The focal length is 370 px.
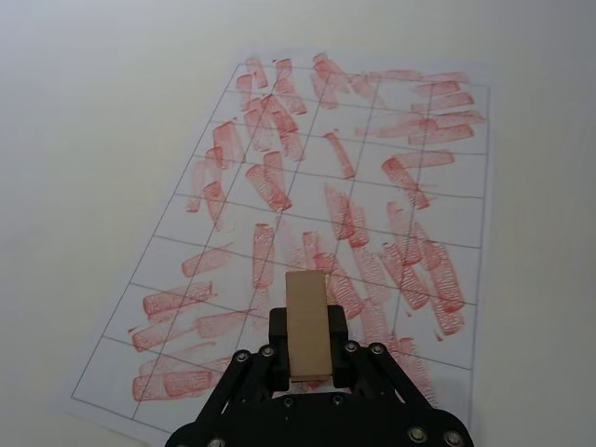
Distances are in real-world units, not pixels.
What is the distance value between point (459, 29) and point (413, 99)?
8.4 cm

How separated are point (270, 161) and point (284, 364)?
0.471 ft

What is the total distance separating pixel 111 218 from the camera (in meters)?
0.24

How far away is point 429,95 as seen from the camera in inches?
10.19

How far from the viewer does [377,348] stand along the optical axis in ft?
0.48

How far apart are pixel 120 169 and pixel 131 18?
0.19 m

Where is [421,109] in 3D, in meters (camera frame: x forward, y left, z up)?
(0.254, -0.087, 0.079)

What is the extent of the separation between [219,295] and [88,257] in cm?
9.4

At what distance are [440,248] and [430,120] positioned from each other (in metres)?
0.10

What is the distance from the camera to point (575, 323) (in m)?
0.18

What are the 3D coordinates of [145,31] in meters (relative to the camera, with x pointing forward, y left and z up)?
(0.339, 0.140, 0.180)

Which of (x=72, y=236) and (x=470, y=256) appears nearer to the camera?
(x=470, y=256)

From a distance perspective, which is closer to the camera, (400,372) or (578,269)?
(400,372)

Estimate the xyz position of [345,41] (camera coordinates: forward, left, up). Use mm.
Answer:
(296, -40, 148)

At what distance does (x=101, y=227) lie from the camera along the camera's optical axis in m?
0.24

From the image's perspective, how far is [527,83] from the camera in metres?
0.25

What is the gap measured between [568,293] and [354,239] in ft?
0.37

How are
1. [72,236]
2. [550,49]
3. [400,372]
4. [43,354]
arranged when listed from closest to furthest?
[400,372], [43,354], [72,236], [550,49]

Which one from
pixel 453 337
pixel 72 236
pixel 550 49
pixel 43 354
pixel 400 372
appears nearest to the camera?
pixel 400 372

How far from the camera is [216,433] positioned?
110 millimetres

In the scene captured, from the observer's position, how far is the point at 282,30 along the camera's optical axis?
31.3 centimetres

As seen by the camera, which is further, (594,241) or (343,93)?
(343,93)

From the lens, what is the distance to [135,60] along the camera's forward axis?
0.32 m
